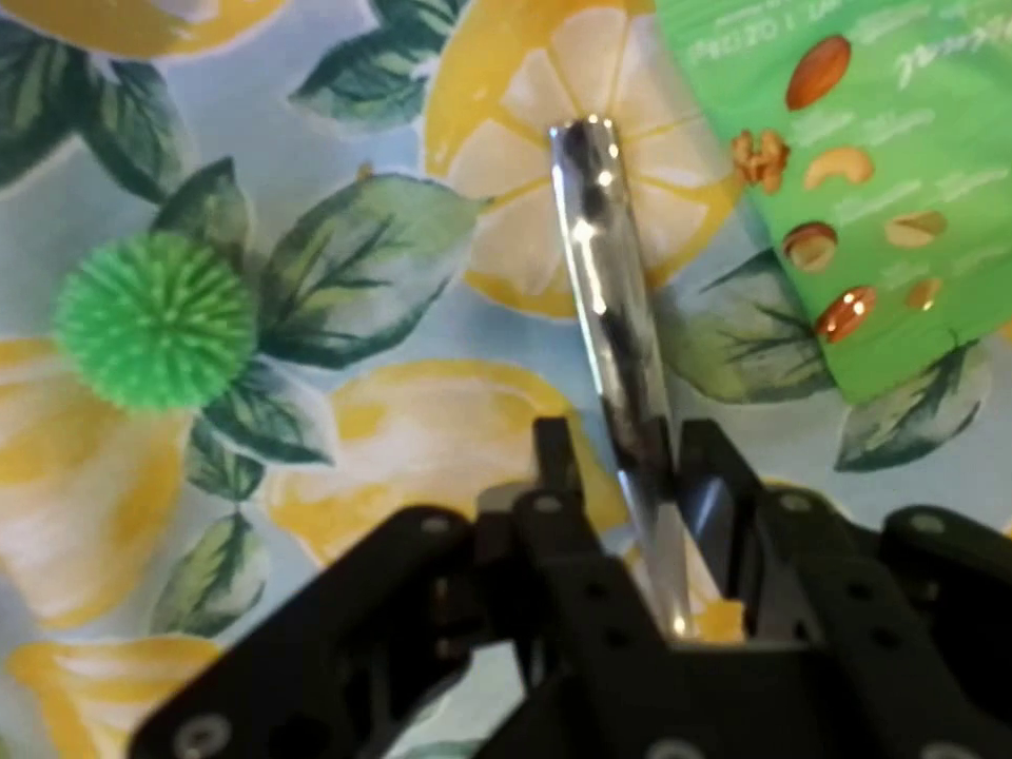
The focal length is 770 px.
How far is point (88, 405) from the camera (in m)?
0.18
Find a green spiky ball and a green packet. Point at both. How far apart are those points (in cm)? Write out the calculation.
Green spiky ball: pixel (153, 323), depth: about 16.6 cm
Green packet: pixel (939, 128), depth: about 15.3 cm
Gap across the image: about 16.5 cm
Depth gap = 16.6 - 15.3 = 1.3 cm
Straight-line distance = sqrt(gap across the image^2 + depth gap^2) = sqrt(16.5^2 + 1.3^2) = 16.6 cm
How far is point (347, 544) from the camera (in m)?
0.19
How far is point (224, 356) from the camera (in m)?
0.17
